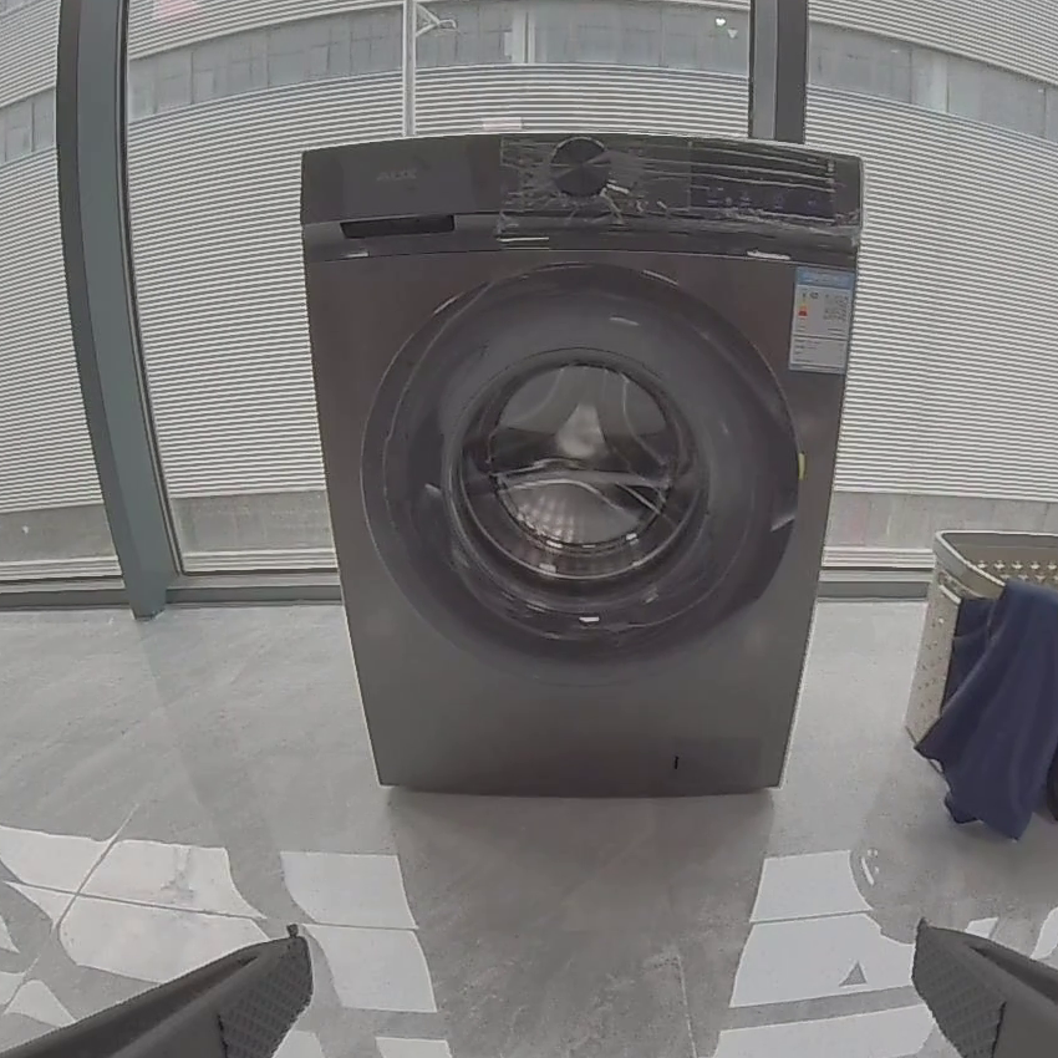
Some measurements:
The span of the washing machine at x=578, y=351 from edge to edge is 577 millimeters.
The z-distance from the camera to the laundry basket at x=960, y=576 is 860 millimeters.
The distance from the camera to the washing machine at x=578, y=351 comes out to 645 millimeters.
